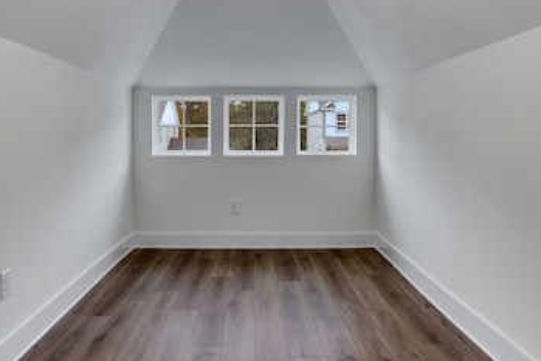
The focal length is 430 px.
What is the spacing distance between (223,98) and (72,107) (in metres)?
1.80

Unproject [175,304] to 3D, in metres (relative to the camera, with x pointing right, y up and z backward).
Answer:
(-0.66, -0.84, -3.03)

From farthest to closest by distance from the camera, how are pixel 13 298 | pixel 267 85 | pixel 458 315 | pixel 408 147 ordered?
pixel 267 85 > pixel 408 147 > pixel 458 315 > pixel 13 298

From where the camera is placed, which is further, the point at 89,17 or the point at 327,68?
the point at 327,68

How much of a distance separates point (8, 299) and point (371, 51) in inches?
123

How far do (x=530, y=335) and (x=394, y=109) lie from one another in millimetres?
2198

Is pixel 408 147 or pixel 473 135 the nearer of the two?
pixel 473 135

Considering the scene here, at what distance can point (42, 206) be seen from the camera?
2.45 meters

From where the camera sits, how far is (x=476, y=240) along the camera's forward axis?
253 centimetres

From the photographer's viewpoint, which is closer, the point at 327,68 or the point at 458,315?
the point at 458,315

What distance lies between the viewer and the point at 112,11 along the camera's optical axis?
2.63m

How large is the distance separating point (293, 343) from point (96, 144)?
207cm

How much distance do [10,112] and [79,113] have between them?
90 cm

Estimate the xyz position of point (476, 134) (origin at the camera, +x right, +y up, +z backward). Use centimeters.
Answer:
(116, 27, -246)

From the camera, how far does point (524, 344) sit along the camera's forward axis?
2141mm

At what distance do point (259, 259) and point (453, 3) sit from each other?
271 cm

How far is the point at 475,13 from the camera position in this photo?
2.13 meters

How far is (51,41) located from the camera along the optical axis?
2.32 meters

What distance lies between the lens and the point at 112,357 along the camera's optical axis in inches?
91.6

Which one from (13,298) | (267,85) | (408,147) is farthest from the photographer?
(267,85)

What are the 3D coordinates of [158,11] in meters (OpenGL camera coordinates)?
(-0.88, 1.33, -3.22)

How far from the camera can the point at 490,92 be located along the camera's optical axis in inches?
90.4

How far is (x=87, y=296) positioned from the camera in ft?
10.2
